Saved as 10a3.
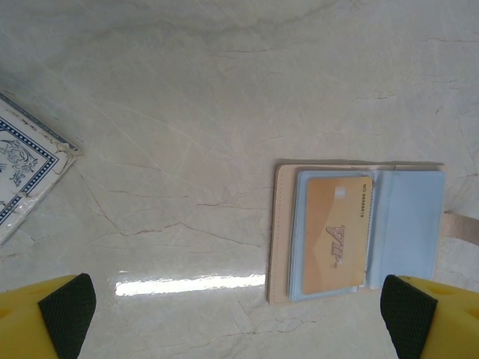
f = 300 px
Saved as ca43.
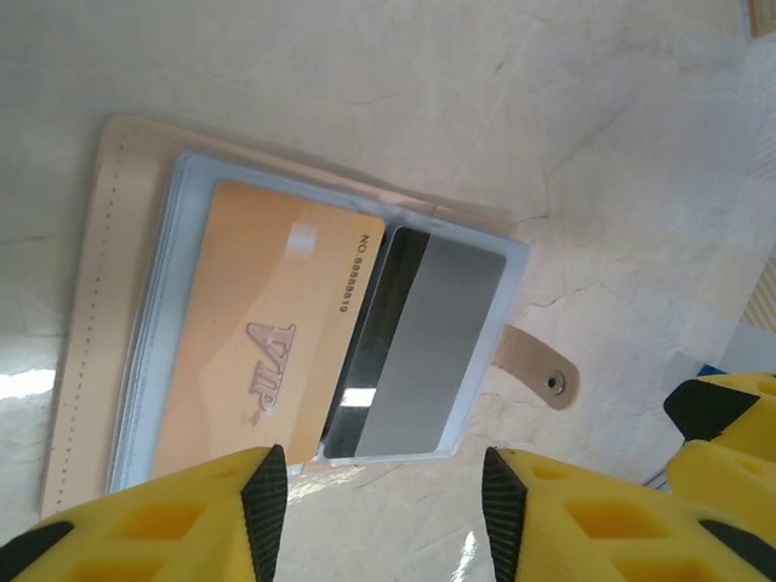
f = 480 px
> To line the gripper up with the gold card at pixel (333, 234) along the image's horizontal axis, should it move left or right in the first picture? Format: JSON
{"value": "right"}
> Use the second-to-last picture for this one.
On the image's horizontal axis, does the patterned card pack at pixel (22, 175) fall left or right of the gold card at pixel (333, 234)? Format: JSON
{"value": "left"}
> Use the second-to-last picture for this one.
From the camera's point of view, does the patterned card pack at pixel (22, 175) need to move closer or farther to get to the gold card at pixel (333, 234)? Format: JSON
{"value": "farther"}
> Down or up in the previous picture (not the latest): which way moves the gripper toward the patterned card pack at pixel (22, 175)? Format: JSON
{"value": "up"}
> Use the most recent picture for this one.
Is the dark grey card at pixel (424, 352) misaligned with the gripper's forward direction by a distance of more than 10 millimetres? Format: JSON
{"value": true}
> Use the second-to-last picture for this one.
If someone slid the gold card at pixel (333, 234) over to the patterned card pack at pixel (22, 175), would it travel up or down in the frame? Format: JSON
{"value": "up"}
